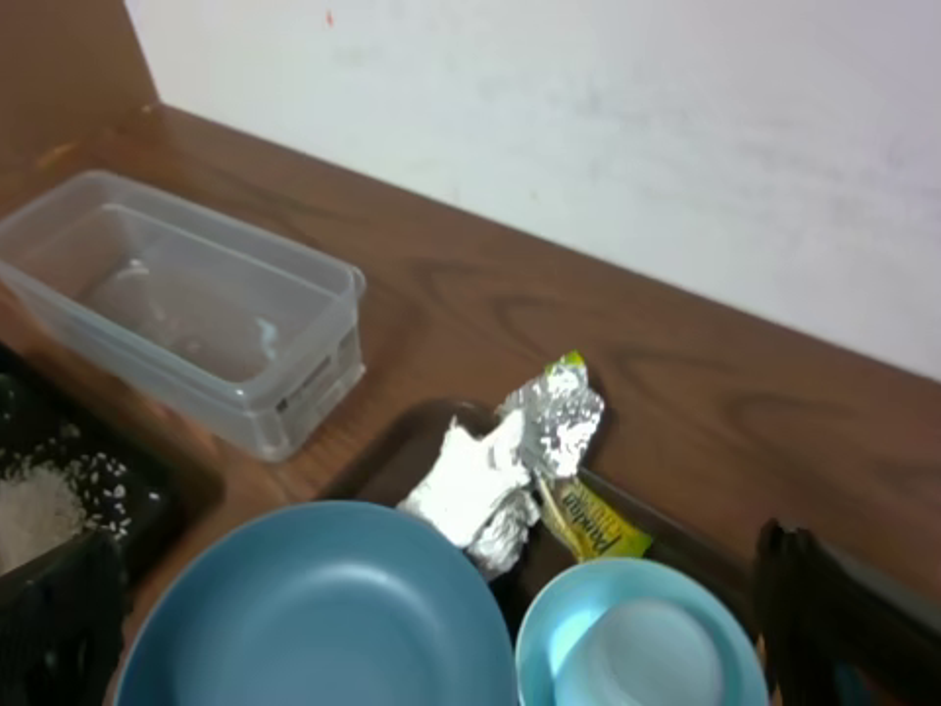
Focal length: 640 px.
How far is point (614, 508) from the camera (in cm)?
42.3
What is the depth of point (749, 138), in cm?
44.7
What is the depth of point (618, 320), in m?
0.54
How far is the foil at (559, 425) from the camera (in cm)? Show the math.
Physical size: about 6.6 cm
Edge pixels: (536, 379), (579, 465)
Apparent size = sqrt((579 - 536)^2 + (465 - 379)^2) = 96 px
Distance = focal length * physical size / apparent size = 640 * 6.6 / 96 = 44.0 cm
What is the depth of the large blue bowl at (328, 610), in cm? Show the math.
Physical size: about 18.5 cm
Edge pixels: (157, 604), (495, 604)
Apparent size = 495 - 157 = 338 px
Distance = focal length * physical size / apparent size = 640 * 18.5 / 338 = 35.0 cm
